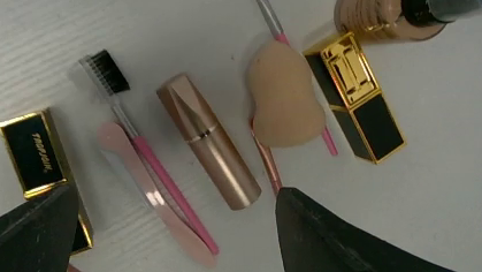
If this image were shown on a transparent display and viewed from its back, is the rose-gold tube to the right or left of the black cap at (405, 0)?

right

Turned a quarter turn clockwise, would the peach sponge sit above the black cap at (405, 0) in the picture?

yes

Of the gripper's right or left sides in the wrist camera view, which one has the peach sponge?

right

